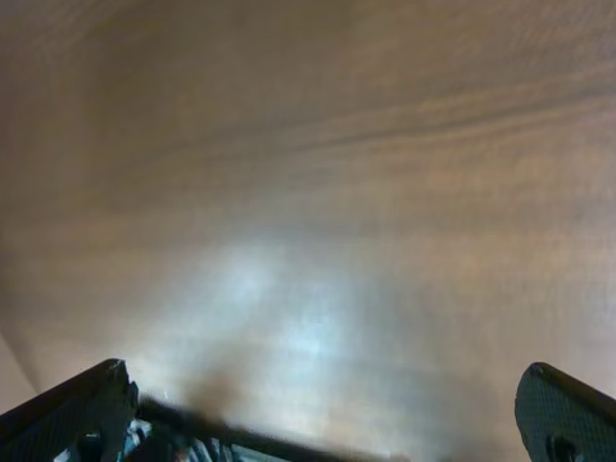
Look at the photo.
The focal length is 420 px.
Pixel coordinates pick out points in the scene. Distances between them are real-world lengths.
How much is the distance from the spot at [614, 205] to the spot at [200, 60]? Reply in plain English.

Best guess: 31.0 cm.

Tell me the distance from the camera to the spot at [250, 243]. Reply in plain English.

The depth is 39.4 cm.

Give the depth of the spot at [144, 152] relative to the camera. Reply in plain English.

The camera is 42.5 cm from the spot at [144, 152].

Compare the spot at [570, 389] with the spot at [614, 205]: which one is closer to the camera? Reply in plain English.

The nearer one is the spot at [570, 389].

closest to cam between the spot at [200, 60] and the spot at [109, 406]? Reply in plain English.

Looks like the spot at [109, 406].

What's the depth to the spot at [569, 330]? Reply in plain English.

Approximately 26.5 cm.

